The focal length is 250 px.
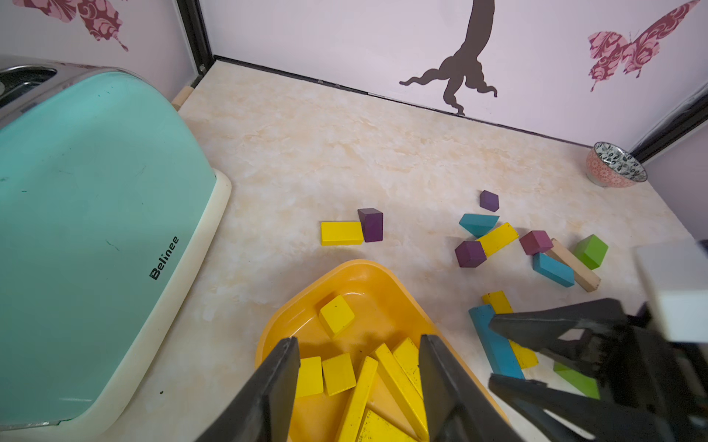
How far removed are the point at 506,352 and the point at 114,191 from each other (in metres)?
0.436

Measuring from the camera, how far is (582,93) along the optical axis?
2.073 ft

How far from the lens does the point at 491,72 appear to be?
594mm

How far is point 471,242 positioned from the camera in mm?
378

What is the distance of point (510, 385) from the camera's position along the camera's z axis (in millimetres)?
160

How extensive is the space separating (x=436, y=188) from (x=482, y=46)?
0.343 m

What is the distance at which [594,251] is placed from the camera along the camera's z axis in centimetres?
42.1

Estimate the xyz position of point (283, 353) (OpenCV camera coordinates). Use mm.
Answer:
(-24, 43, 80)

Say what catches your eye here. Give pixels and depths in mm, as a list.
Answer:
- yellow bar [497,238]: 412 mm

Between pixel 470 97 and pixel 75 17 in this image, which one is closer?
pixel 75 17

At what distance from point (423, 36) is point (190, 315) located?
0.628 metres

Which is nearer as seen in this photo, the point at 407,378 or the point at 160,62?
the point at 407,378

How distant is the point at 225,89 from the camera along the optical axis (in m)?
0.494

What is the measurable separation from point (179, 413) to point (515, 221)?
1.785 feet

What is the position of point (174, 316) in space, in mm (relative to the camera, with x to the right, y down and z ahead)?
(-191, 103, 259)

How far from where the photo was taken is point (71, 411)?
188 mm

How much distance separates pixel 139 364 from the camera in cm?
22.5

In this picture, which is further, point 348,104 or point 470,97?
point 470,97
